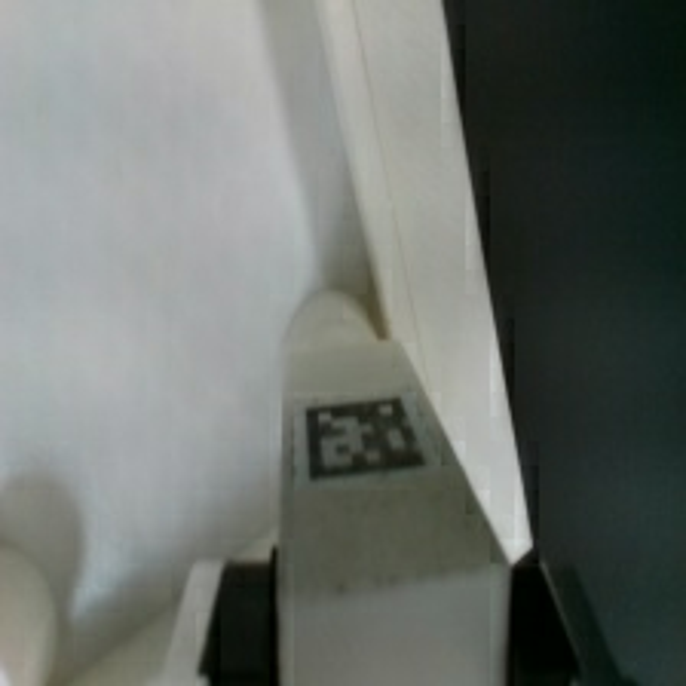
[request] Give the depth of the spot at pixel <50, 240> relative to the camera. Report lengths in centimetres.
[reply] 14.0 cm
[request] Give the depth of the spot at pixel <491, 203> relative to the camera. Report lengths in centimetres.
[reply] 15.7 cm
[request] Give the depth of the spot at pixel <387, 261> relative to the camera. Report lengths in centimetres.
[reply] 12.7 cm
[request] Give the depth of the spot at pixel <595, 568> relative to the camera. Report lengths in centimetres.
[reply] 18.5 cm
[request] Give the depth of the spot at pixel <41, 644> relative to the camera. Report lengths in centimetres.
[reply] 15.1 cm
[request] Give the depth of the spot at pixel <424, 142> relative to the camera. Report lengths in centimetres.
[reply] 12.3 cm
